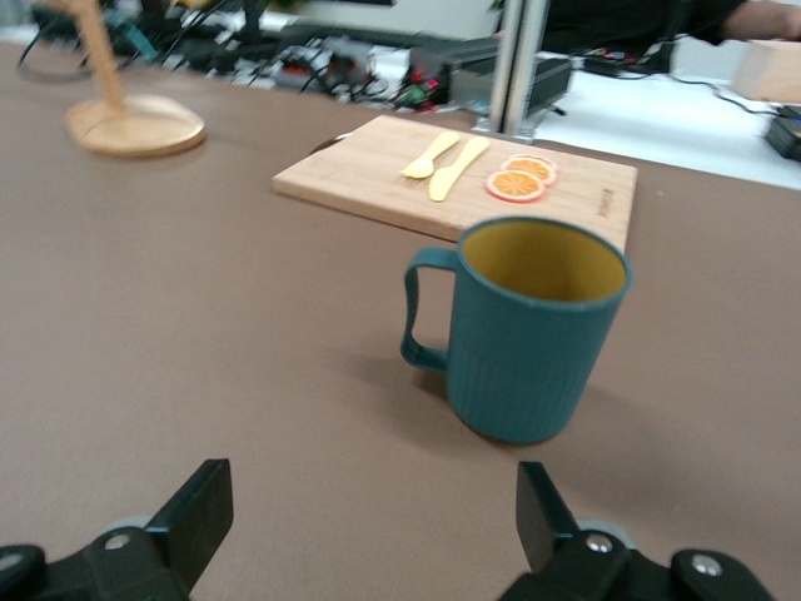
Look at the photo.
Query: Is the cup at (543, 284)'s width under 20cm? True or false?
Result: true
